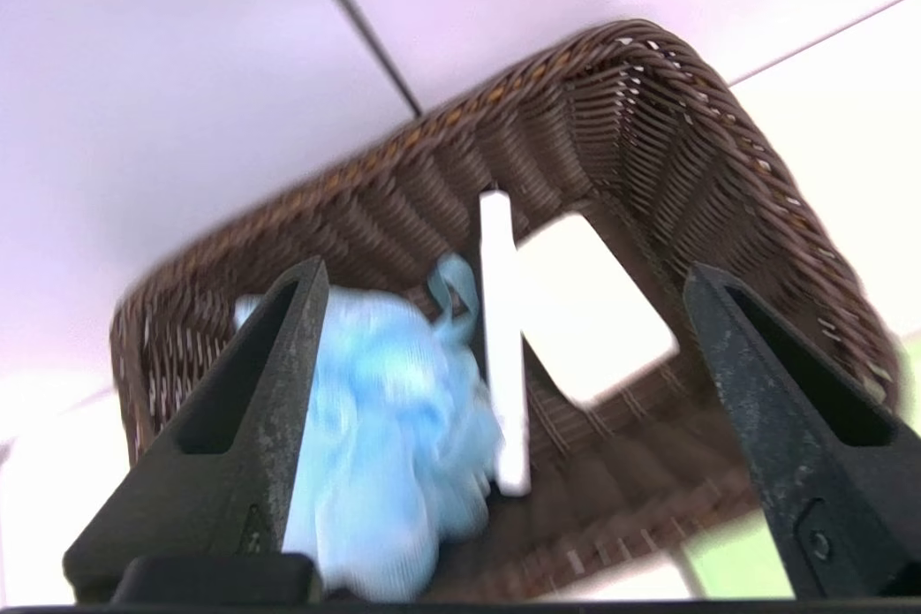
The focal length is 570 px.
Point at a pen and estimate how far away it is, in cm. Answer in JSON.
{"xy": [503, 344], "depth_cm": 28.7}
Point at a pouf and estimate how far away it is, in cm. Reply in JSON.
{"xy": [391, 436], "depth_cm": 21.9}
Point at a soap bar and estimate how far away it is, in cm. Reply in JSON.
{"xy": [590, 310], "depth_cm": 27.9}
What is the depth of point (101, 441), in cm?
40.2
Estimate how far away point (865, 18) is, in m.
0.329
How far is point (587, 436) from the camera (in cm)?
29.6
